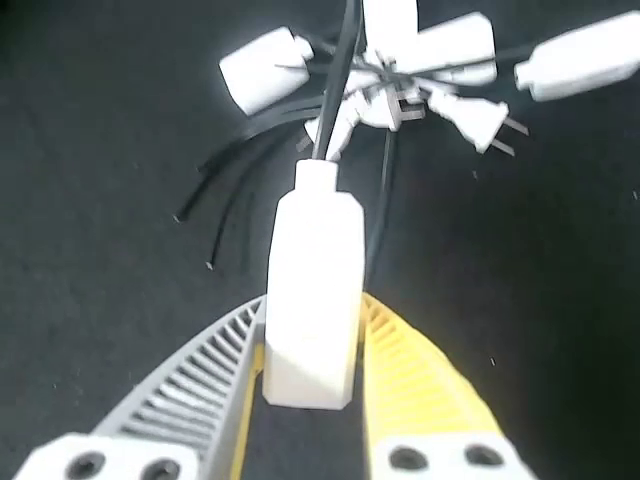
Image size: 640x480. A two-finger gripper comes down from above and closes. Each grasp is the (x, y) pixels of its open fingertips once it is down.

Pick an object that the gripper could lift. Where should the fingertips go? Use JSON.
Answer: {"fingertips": [[249, 34], [290, 123]]}

